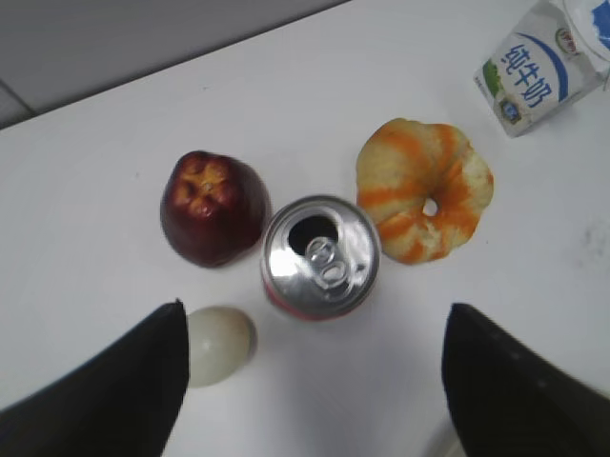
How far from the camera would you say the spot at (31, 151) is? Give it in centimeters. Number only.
34
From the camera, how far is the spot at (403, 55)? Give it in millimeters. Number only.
394
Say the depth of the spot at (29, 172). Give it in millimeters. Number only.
340
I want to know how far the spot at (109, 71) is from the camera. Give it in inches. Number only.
14
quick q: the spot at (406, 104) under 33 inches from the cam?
yes
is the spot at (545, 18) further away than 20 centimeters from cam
yes
